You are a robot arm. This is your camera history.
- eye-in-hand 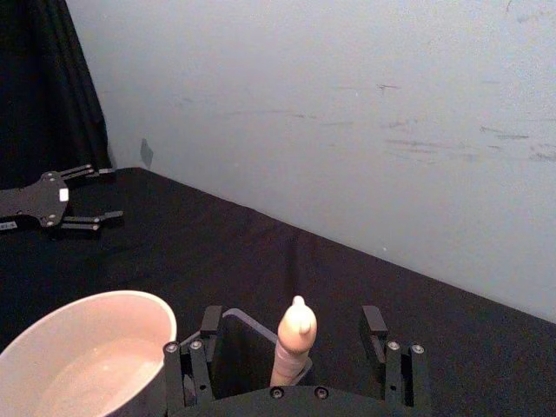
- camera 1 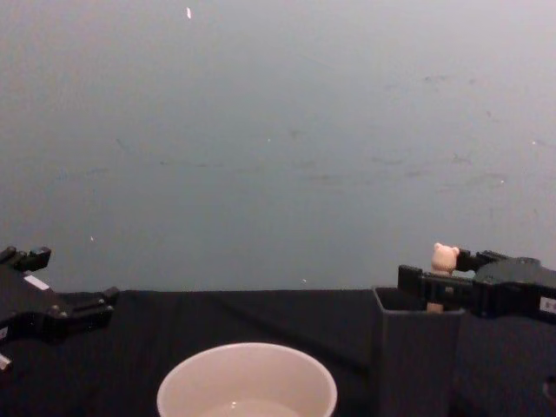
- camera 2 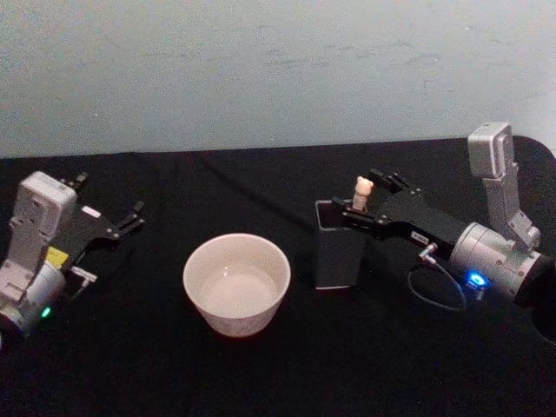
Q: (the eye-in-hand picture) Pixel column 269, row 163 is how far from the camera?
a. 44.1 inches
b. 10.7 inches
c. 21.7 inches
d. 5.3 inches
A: c.
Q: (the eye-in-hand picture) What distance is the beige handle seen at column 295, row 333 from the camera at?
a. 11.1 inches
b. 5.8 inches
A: b.
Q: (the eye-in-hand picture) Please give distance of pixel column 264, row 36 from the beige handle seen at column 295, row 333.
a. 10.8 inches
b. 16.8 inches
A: b.
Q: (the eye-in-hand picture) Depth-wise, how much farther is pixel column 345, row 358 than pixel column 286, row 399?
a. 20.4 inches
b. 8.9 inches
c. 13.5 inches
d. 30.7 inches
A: b.
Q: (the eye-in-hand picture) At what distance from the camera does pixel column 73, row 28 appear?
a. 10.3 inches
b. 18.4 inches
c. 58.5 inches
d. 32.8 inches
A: d.
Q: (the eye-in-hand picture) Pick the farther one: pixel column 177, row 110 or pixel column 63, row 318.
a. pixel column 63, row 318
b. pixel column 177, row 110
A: b.
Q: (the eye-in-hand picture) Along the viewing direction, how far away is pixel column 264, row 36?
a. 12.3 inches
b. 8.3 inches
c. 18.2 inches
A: c.
